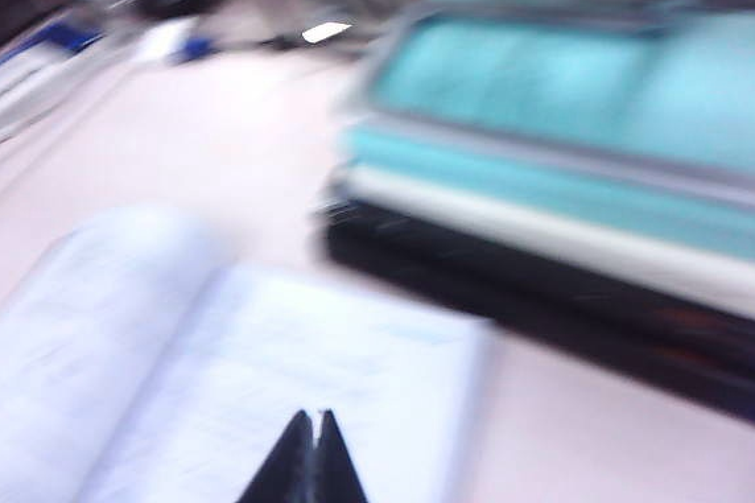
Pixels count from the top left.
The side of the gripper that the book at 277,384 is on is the left.
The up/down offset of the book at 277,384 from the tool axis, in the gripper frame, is 8.2 inches down.
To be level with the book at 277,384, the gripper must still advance 7.1 inches.
